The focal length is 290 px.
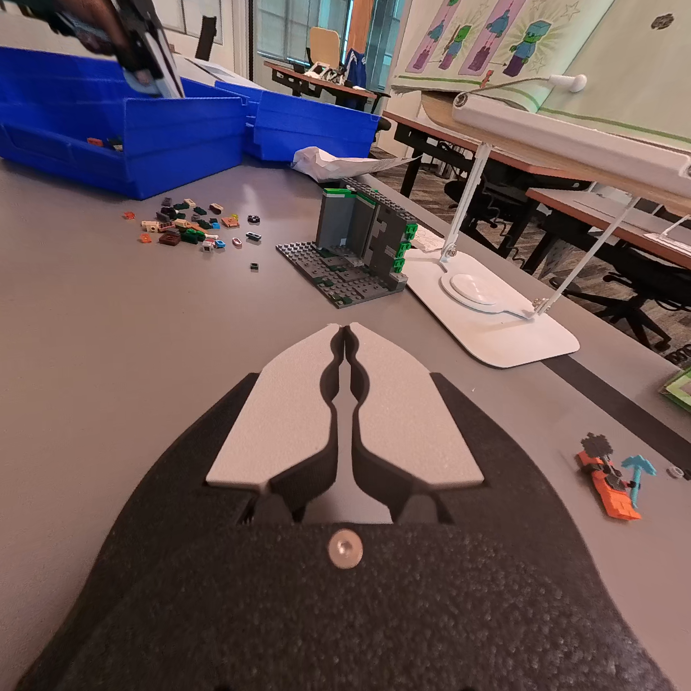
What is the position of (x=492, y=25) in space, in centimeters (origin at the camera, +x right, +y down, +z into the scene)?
(13.2, -28.8, 26.1)

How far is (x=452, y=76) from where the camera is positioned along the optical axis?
0.283 meters

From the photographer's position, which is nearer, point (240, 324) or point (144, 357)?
point (144, 357)

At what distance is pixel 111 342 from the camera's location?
0.199 meters

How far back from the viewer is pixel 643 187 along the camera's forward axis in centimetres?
21.3

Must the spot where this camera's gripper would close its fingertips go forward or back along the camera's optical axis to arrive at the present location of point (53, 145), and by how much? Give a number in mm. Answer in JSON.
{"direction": "forward", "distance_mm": 175}

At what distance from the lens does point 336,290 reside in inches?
11.72

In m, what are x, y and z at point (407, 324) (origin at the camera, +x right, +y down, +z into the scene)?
(0.062, -0.021, 0.290)

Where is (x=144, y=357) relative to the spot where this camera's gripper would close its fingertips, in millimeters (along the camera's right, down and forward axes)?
(-137, 17, 52)

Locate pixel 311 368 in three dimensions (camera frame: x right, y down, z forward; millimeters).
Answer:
(-11, 8, 98)

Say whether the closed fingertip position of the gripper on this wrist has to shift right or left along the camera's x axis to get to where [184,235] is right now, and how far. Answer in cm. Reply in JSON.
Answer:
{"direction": "left", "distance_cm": 17.1}

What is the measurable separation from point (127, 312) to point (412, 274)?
0.296m

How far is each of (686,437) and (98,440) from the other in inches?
17.63

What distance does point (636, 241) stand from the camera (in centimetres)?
110.0

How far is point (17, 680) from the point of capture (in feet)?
0.313

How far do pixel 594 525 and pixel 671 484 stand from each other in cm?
9.6

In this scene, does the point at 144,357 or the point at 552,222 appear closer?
the point at 144,357

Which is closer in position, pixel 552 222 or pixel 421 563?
pixel 421 563

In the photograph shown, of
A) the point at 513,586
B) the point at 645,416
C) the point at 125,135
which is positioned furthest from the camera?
the point at 125,135

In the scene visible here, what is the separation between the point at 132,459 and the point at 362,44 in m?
5.030

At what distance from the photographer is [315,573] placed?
0.152 ft

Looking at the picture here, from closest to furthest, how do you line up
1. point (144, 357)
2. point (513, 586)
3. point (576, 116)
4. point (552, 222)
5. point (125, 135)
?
point (513, 586) < point (144, 357) < point (576, 116) < point (125, 135) < point (552, 222)

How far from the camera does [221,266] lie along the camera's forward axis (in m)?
0.293

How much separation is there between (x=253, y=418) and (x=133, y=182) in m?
0.400

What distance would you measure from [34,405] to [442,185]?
16.465ft

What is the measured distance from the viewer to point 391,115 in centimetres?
193.9

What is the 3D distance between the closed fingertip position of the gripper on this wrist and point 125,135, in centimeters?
34.9
